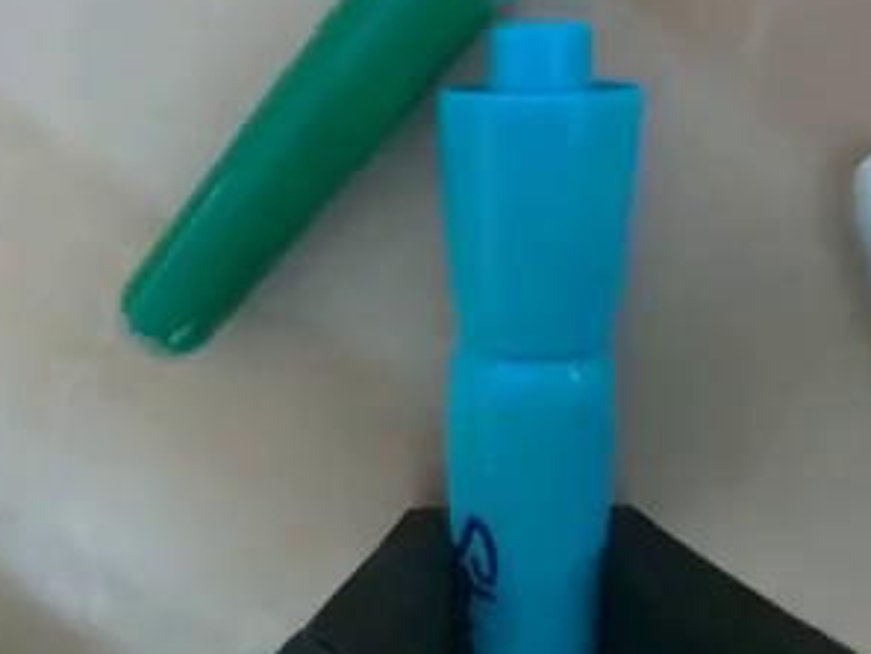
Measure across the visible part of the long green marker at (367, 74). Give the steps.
Real size ~ 1.1 cm
Edge pixels: (316, 31), (409, 108)
Apparent size = sqrt((409 - 316)**2 + (108 - 31)**2) = 121 px
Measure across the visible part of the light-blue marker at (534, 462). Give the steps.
Real size ~ 1.6 cm
Edge pixels: (448, 462), (613, 462)
Apparent size = 613 - 448 = 165 px
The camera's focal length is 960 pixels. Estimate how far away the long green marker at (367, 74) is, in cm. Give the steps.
Distance = focal length * real size / apparent size = 960 * 1.1 / 121 = 8.7 cm
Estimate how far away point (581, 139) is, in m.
0.079
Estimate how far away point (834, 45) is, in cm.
8.8
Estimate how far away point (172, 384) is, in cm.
10.7
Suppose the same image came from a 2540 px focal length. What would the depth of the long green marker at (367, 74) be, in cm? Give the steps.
Distance = focal length * real size / apparent size = 2540 * 1.1 / 121 = 23.1 cm
